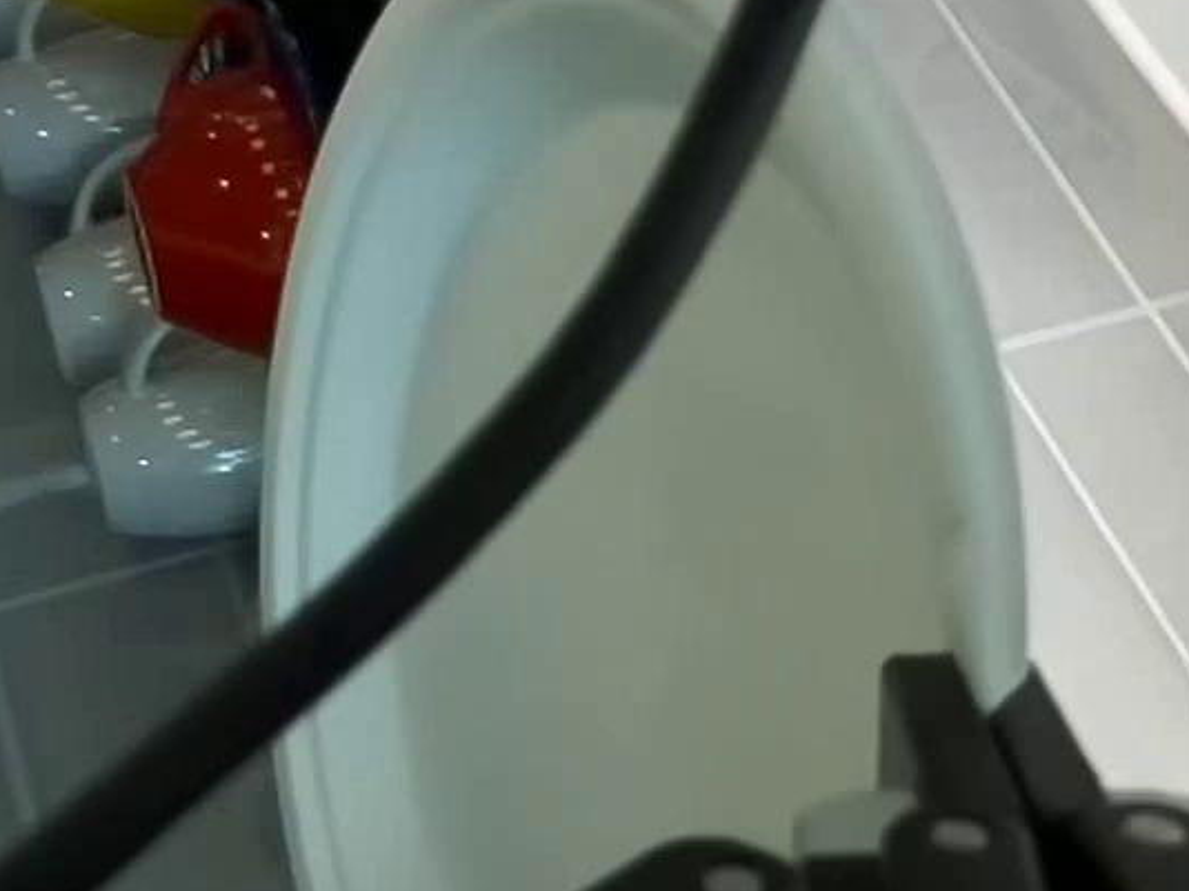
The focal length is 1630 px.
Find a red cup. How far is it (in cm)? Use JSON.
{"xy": [218, 178], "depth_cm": 49.7}
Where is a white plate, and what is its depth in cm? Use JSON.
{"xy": [614, 707], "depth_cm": 23.9}
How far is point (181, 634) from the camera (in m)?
0.717
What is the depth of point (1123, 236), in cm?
93.8
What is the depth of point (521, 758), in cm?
25.5
